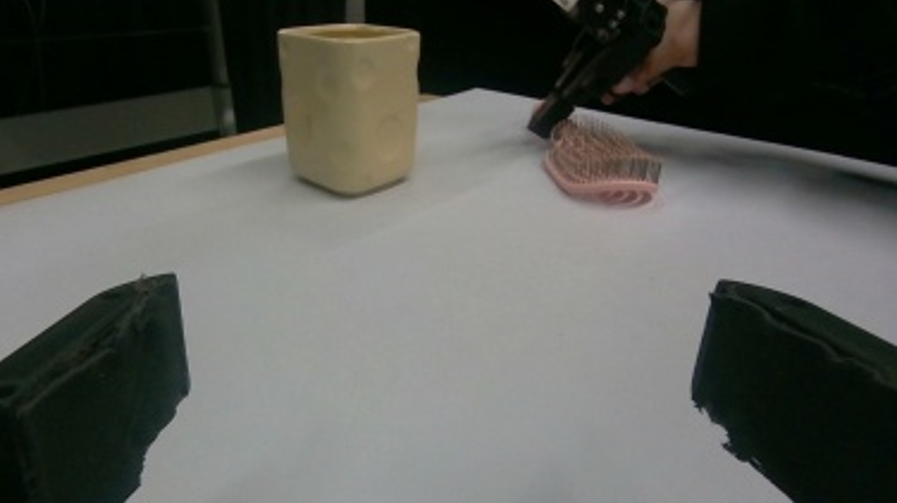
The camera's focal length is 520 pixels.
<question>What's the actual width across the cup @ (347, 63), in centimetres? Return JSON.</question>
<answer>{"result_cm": 9.7}</answer>
